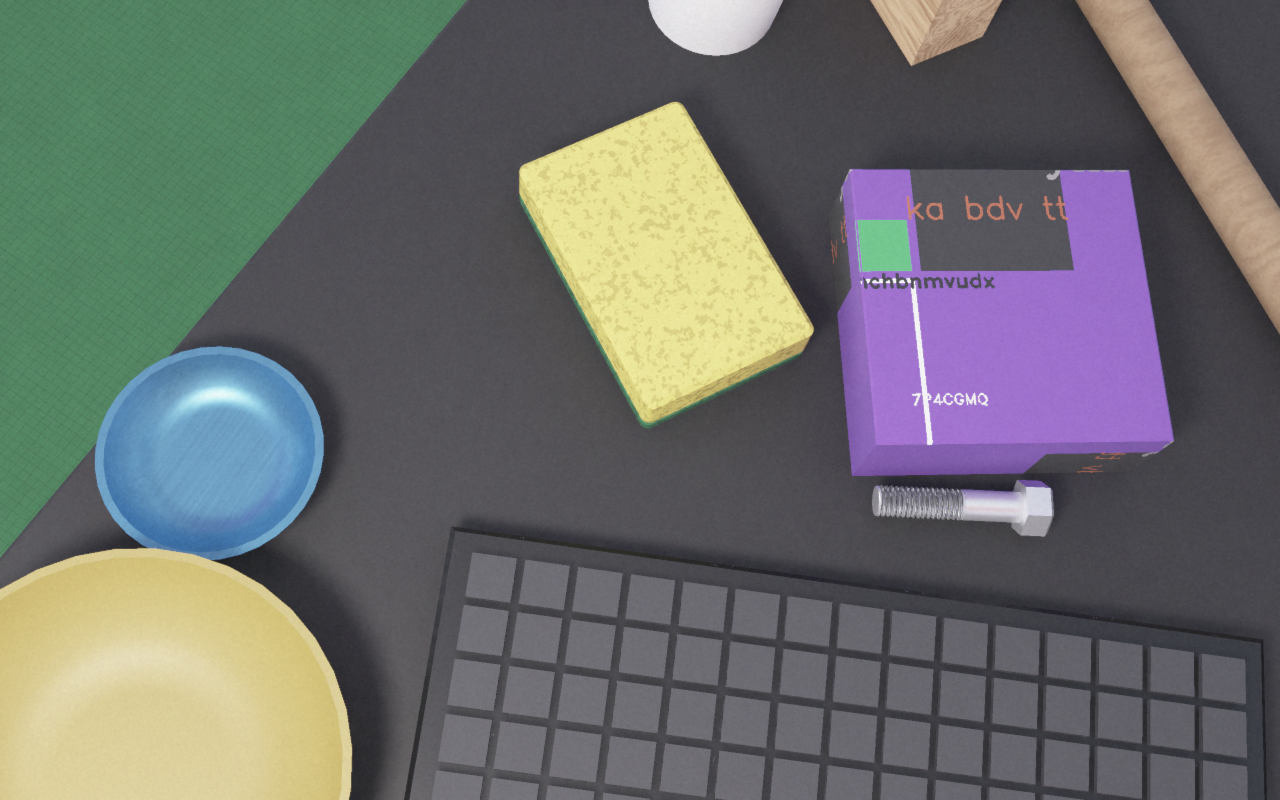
The camera is separated from the sponge at [663, 263] by 0.545 meters.
Between the bowl at [209, 452] and the surface at [198, 62], the object deeper in the scene is the surface at [198, 62].
Looking through the camera, the box at [995, 323] is about 0.531 meters away.
From the surface at [375, 78] to the box at [995, 323] it is 1.071 meters.
